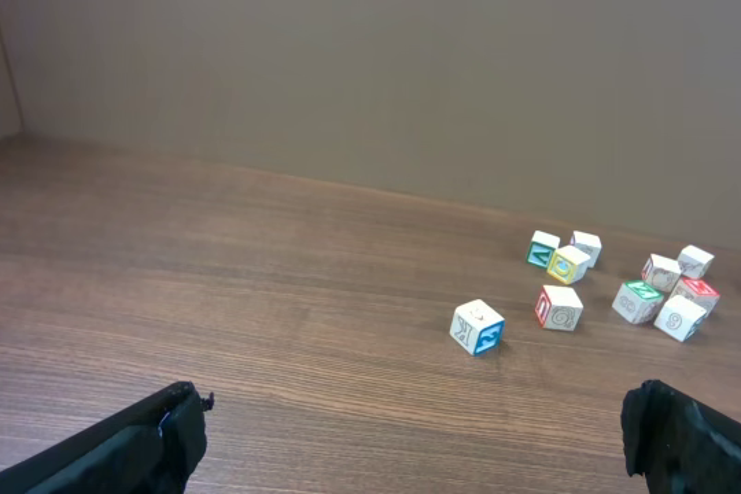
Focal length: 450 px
After the whitish cube located at column 681, row 316 and the football-marked cube located at column 476, row 327 trade places, the whitish cube located at column 681, row 316 ends up on which side of where it started in the image, left or right?
Answer:
left
In this photo, which way should my eyes move to go from the whitish cube located at column 681, row 316 to the football-marked cube located at column 476, row 327, right or left?
Answer:
left
